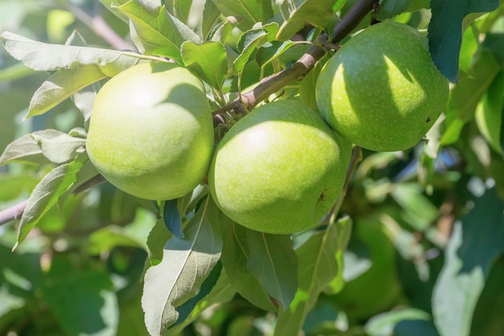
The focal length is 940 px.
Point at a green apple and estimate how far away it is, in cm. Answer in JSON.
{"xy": [278, 169], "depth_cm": 51.1}
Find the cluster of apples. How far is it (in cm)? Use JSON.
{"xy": [273, 134], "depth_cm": 51.5}
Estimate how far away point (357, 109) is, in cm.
51.9
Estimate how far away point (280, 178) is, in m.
0.511
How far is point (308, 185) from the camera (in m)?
0.515
